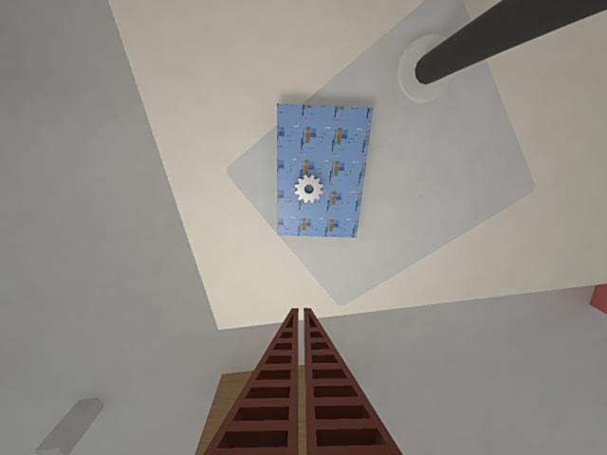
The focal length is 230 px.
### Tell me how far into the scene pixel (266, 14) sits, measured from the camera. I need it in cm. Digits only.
33.7

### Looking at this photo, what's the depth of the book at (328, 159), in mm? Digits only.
378

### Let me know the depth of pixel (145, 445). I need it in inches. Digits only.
70.3

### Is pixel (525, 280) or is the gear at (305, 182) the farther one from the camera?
pixel (525, 280)

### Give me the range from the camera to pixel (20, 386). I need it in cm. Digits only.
154.5

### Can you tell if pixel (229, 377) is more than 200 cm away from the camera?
No.

